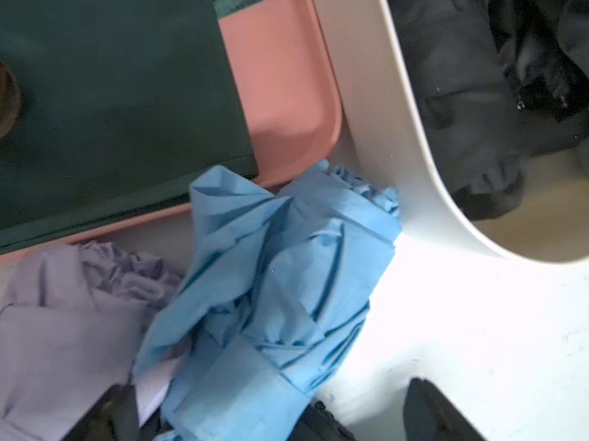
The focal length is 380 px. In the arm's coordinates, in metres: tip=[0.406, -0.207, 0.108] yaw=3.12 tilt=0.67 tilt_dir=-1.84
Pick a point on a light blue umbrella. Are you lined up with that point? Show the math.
Light blue umbrella: pixel (283, 274)
Spot straight below the gripper: (253, 361)
Gap right in the picture: about 0.010 m
Gap up in the picture: about 0.026 m
Picture right, in the arm's axes = (cos(yaw), sin(yaw)) = (cos(3.12), sin(3.12)) = (-1.000, 0.022)
Picture up, in the arm's axes = (-sin(yaw), cos(yaw)) = (-0.022, -1.000)
Move = gap right * picture right + gap up * picture up = 0.010 * (-1.000, 0.022) + 0.026 * (-0.022, -1.000) = (-0.011, -0.026) m
Goal = tip + move = (0.406, -0.207) + (-0.011, -0.026) = (0.395, -0.233) m
Length of the move = sqrt((-0.011)^2 + (-0.026)^2) = 0.028 m
Lined up (within 0.02 m)? 0.028 >= 0.02, so no
